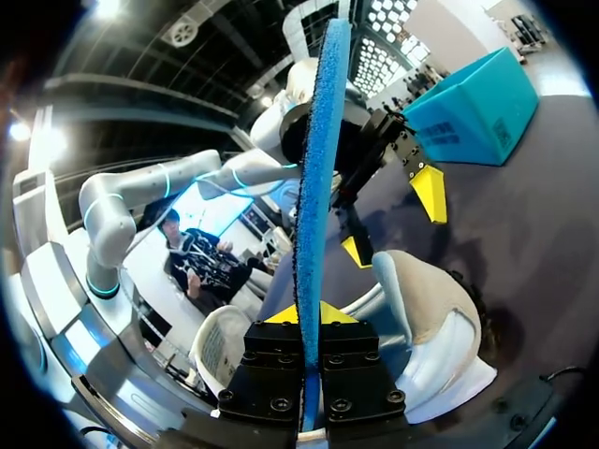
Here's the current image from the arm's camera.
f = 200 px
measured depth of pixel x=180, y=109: 3550 millimeters
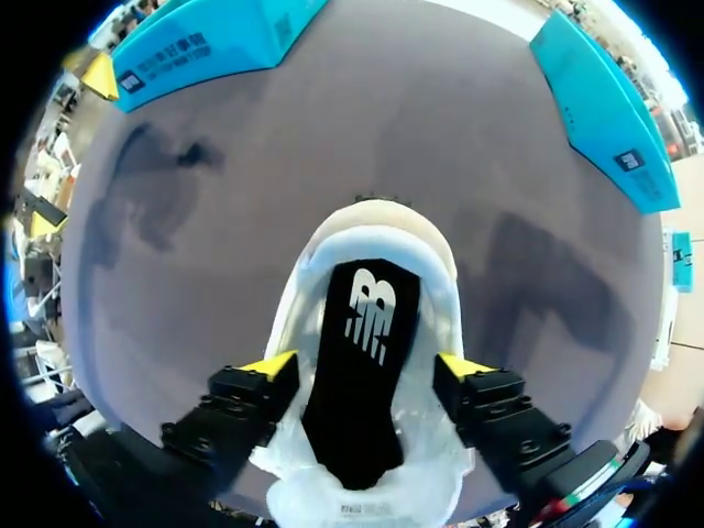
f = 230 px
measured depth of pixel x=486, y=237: 191 millimeters
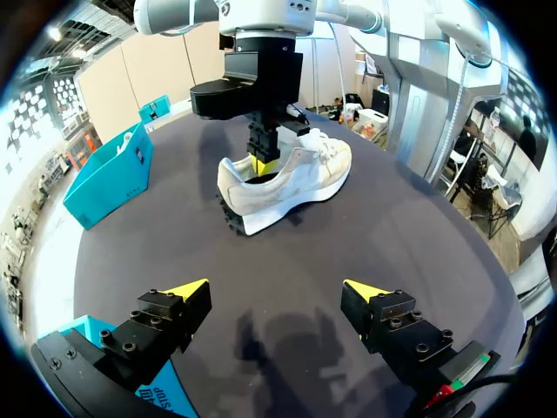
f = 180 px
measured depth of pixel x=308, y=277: 250 millimeters
